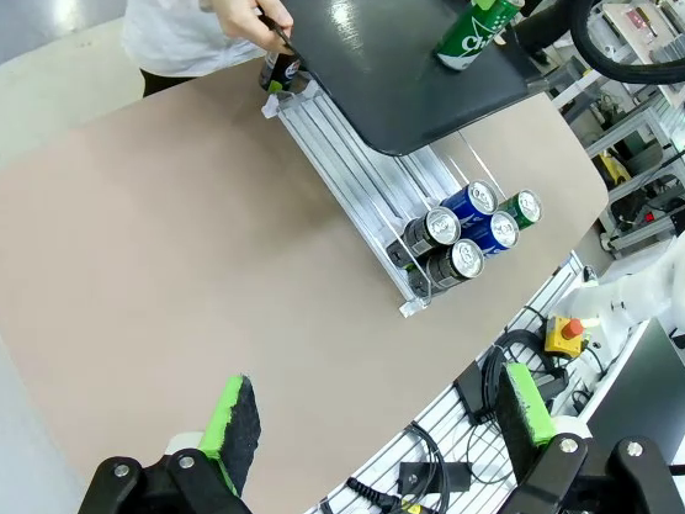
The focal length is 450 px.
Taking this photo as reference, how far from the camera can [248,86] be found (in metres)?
0.652

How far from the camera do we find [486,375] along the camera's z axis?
82.7cm

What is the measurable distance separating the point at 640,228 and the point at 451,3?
207.1 centimetres

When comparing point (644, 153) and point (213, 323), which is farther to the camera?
point (644, 153)

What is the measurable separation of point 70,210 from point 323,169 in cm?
36.2

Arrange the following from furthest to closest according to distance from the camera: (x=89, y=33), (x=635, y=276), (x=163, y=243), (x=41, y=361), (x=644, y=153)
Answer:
(x=644, y=153), (x=89, y=33), (x=635, y=276), (x=163, y=243), (x=41, y=361)

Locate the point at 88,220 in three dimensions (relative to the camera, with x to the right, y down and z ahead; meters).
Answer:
(-0.324, -0.047, 0.505)

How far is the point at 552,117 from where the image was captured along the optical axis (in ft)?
3.170

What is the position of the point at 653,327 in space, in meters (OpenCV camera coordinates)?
(0.848, 0.193, 1.001)

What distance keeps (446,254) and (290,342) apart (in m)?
0.230

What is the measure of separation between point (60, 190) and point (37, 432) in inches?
37.11

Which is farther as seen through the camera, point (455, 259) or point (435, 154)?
point (435, 154)

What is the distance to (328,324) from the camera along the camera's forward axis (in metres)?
0.592

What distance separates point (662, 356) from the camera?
39.17 inches

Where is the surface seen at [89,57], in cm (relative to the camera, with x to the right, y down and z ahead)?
(-102.3, -80.5, 147.5)

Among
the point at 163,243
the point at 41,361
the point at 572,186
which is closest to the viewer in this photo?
the point at 41,361

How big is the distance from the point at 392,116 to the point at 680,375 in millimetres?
1190

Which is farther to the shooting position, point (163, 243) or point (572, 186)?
point (572, 186)

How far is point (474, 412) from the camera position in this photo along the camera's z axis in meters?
0.793

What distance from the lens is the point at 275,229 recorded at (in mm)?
602

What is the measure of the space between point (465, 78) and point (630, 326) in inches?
26.92

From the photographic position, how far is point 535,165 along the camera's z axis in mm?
871

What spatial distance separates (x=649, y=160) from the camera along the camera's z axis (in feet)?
7.355
